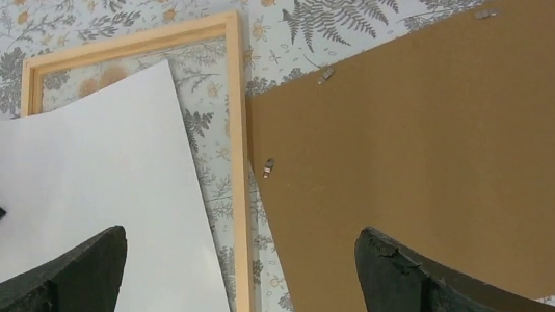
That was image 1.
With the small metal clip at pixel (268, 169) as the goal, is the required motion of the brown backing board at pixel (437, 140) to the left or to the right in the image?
Left.
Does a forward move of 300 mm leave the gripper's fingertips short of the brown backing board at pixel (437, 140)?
No.
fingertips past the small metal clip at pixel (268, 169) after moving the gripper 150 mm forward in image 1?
No.
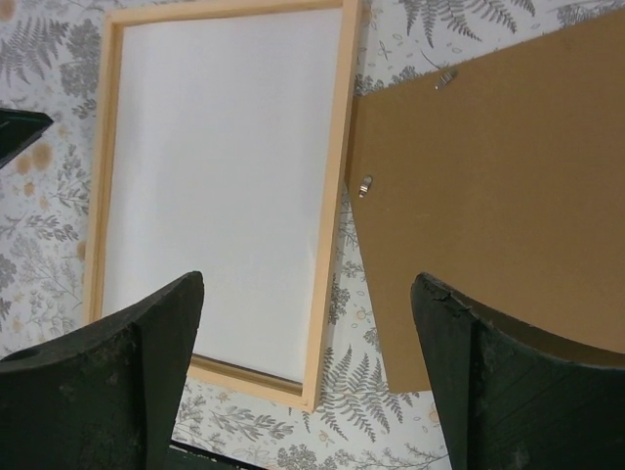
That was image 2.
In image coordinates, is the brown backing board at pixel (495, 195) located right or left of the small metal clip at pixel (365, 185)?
Right.
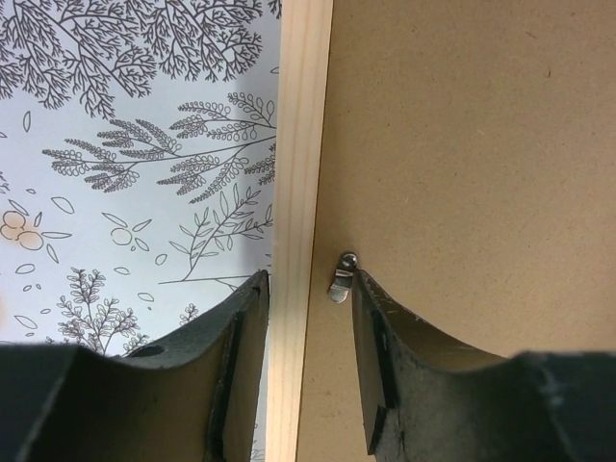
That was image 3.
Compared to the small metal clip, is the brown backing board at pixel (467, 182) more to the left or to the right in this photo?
Right.
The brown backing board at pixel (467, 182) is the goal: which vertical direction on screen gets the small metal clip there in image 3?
Up.
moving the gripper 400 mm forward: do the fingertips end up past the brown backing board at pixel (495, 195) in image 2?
Yes.
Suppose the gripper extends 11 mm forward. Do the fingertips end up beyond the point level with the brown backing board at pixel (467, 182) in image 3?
No.
